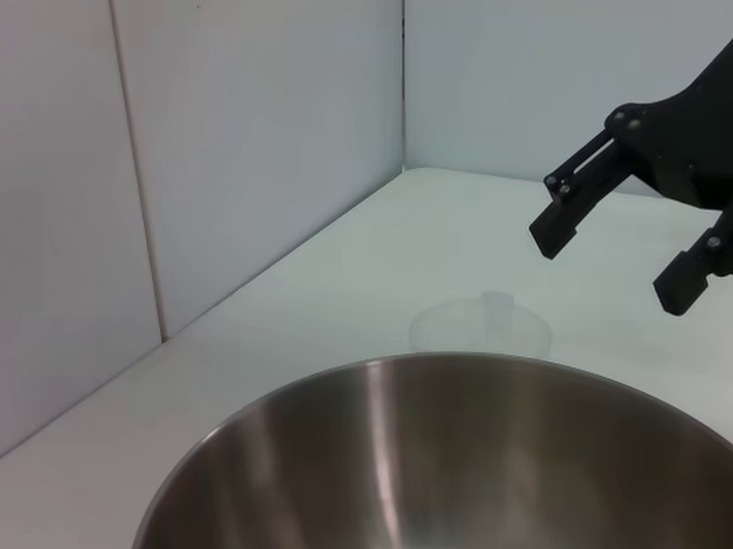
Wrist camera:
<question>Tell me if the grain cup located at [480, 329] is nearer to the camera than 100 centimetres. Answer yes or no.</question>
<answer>Yes</answer>
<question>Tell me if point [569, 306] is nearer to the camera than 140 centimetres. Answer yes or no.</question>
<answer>Yes</answer>
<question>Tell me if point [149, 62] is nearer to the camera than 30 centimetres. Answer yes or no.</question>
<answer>No</answer>
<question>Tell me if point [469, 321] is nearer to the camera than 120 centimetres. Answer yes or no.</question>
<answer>Yes</answer>
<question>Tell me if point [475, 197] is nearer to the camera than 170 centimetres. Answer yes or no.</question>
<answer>Yes</answer>
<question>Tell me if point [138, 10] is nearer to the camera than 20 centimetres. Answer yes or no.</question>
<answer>No</answer>
